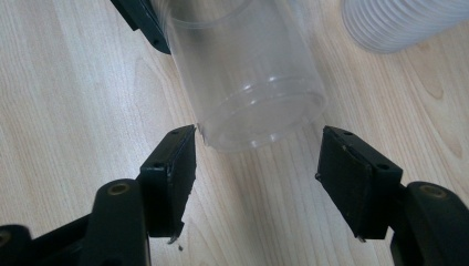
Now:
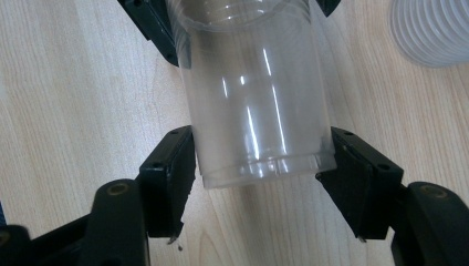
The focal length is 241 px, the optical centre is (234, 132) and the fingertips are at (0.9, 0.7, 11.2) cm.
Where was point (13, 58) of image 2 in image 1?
[3, 73]
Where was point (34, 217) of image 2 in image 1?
[27, 221]
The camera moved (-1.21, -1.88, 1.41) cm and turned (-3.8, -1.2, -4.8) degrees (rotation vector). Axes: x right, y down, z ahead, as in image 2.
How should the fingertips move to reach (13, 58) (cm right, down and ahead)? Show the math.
Same point in image 1: (3, 73)
Lens distortion: small
With the camera's turn undone = (3, 73) rotated by (3.8, 1.2, 4.8) degrees = (14, 38)
Shift in y = 38 − 58 = -20 px
Pixels from centre = 38 − 132 = -94 px
Depth = (focal length × move down − pixels from centre × move ahead) ÷ shift = (241 × (-1.88) − (-94) × 1.41) ÷ (-20) = (-453.08 − (-132.54)) ÷ (-20) = -320.54 ÷ (-20) = 16.0 cm
Right of the camera = (x − centre x) × depth ÷ focal length = (13 − 234) × 16.0 ÷ 241 = -14.7 cm
Down from the camera = (y − centre y) × depth ÷ focal length = (58 − 132) × 16.0 ÷ 241 = -4.9 cm
Offset = (right, down, depth) − fingertips = (-14.7, -4.9, 16.0) − (0.9, 0.7, 11.2) = (-15.6, -5.6, 4.8) cm
Between the fingers? no
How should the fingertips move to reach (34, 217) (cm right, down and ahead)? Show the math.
Same point in image 1: (27, 221)
Lens distortion: small
With the camera's turn undone = (27, 221) rotated by (3.8, 1.2, 4.8) degrees = (34, 185)
Shift in y = 185 − 217 = -32 px
Pixels from centre = 185 − 132 = 53 px
Depth = (focal length × move down − pixels from centre × move ahead) ÷ shift = (241 × (-1.88) − 53 × 1.41) ÷ (-32) = (-453.08 − 74.73) ÷ (-32) = -527.81 ÷ (-32) = 16.5 cm
Right of the camera = (x − centre x) × depth ÷ focal length = (34 − 234) × 16.5 ÷ 241 = -13.7 cm
Down from the camera = (y − centre y) × depth ÷ focal length = (217 − 132) × 16.5 ÷ 241 = 5.8 cm
Offset = (right, down, depth) − fingertips = (-13.7, 5.8, 16.5) − (0.9, 0.7, 11.2) = (-14.6, 5.1, 5.3) cm
Between the fingers? no
